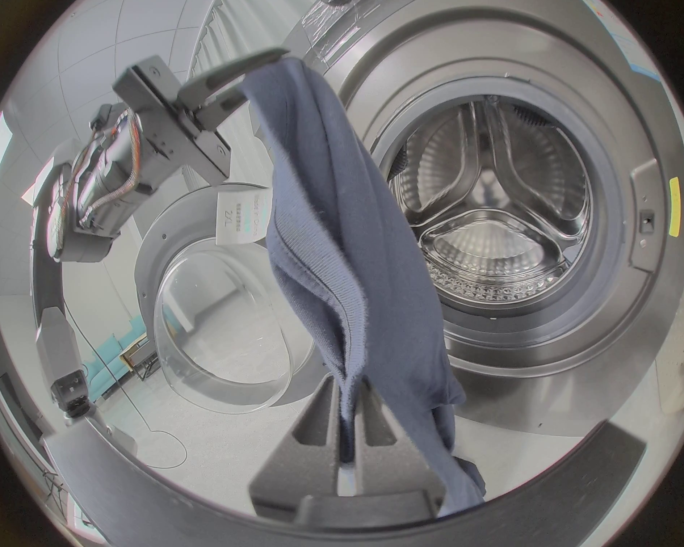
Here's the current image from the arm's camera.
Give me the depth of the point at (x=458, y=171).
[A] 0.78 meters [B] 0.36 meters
B

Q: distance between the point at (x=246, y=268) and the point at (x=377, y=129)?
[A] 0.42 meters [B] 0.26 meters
B

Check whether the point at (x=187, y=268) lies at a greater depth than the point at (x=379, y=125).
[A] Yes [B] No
A

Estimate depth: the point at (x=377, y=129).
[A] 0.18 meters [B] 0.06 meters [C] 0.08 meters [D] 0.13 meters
A

